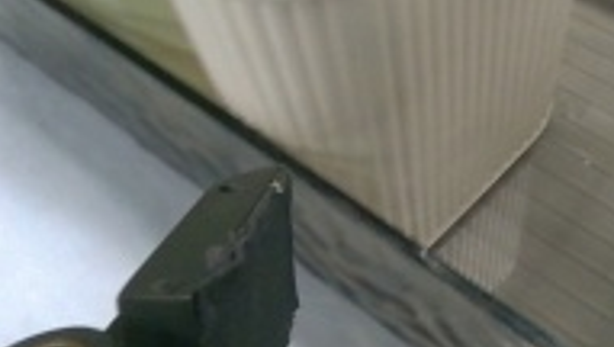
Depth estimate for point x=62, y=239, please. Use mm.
Point x=62, y=239 sits about 231 mm away.

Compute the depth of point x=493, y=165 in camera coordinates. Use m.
Roughly 0.197 m from the viewpoint.

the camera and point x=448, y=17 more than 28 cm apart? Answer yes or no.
No

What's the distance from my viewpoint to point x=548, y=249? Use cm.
Its depth is about 19.6 cm.

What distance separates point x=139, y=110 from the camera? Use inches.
Approximately 7.8 in.

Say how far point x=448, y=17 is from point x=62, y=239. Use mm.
About 152 mm, straight-line.

